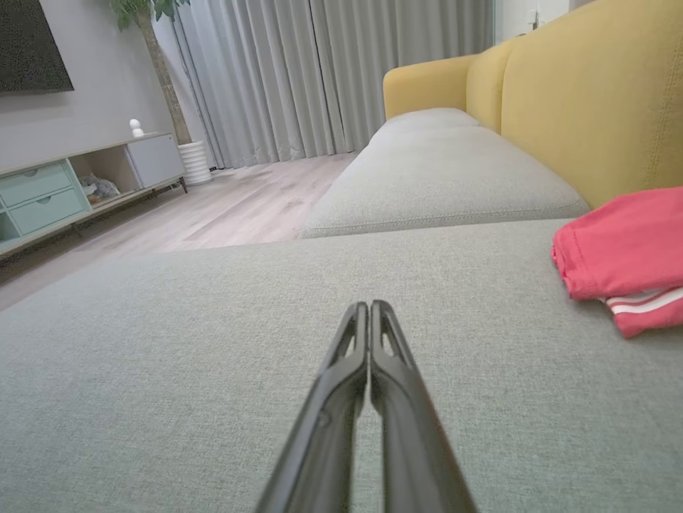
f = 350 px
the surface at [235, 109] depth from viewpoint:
12.6 feet.
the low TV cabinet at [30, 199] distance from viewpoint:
6.3 feet.
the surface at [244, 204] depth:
8.0 feet.
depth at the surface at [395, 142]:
4.3 feet.
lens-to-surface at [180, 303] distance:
1.2 feet.
